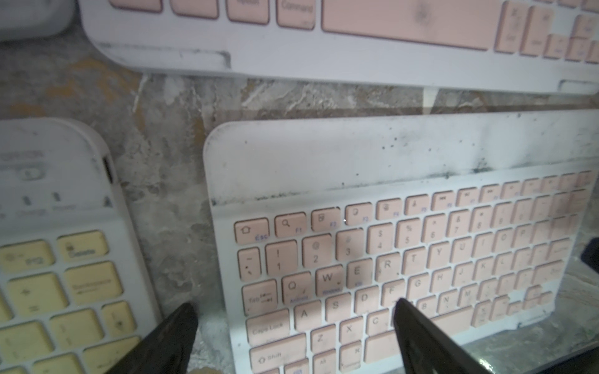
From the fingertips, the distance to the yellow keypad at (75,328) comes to 0.085 m.
